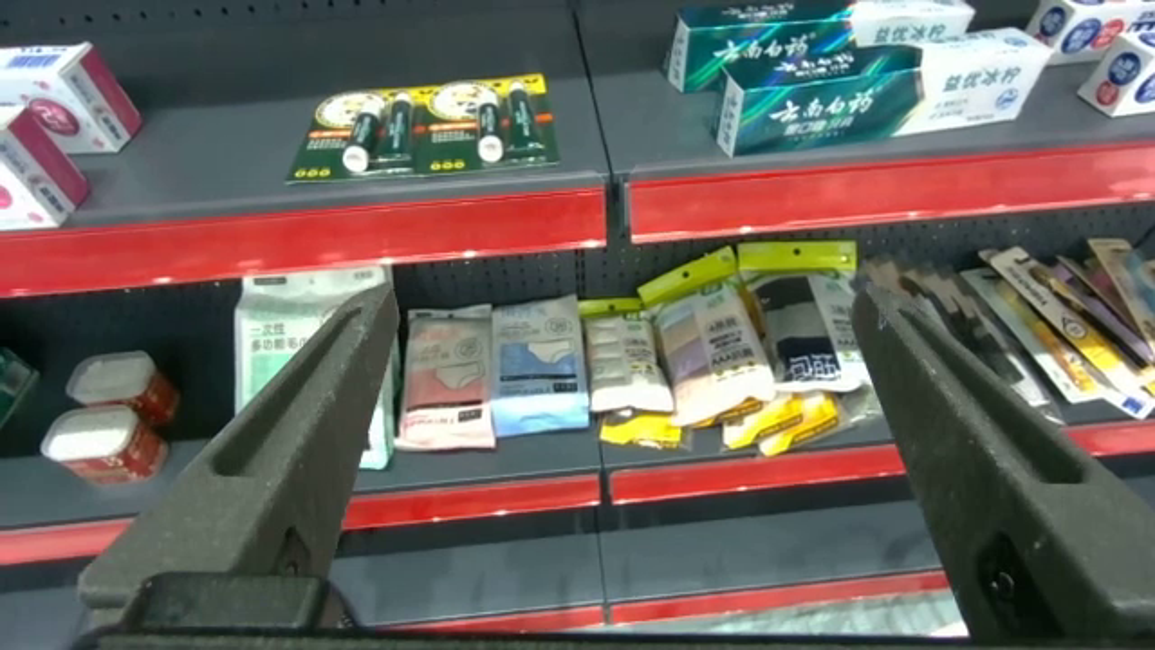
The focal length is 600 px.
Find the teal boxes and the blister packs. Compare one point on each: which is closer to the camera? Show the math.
Teal boxes: at (831, 73), depth ~ 37.6 cm
Blister packs: at (425, 125), depth ~ 43.5 cm
Comparison: 37.6 < 43.5
Closer: teal boxes
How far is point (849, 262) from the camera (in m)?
0.777
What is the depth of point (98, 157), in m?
0.426
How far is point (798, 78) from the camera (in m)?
0.372
